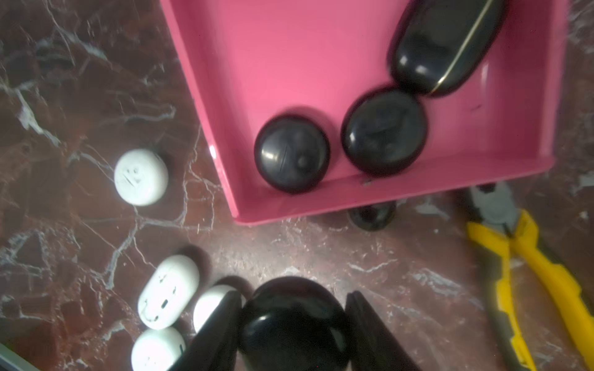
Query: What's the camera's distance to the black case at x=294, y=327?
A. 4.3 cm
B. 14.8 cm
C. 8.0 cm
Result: C.
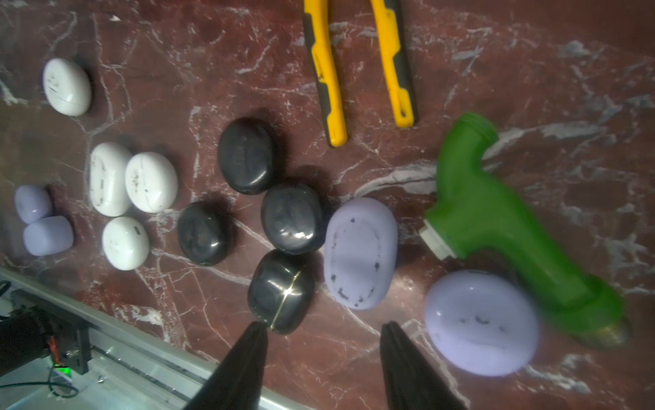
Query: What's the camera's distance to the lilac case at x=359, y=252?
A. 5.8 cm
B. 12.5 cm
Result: B.
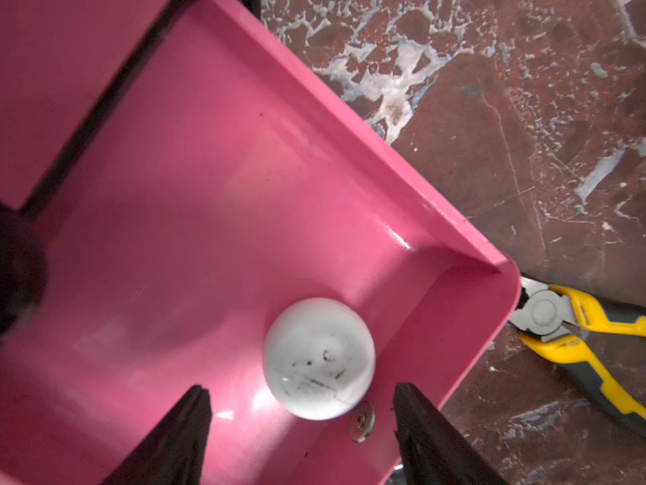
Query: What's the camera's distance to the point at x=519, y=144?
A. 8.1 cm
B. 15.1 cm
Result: B.
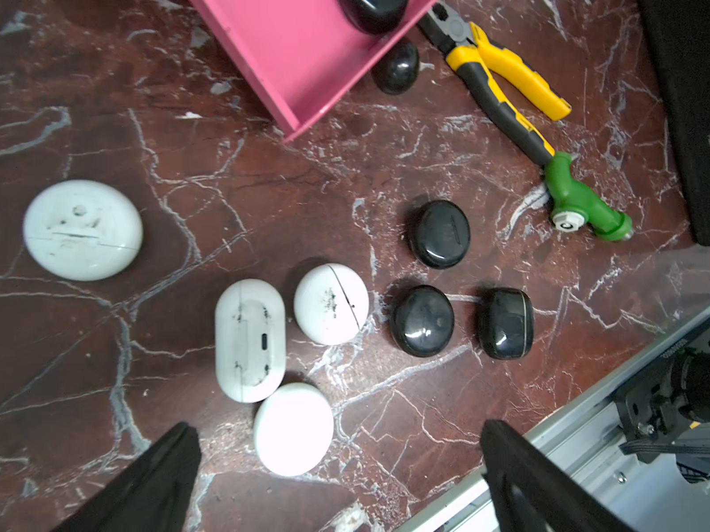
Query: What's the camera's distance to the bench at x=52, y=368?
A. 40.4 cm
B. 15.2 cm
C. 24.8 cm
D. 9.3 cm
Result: B.
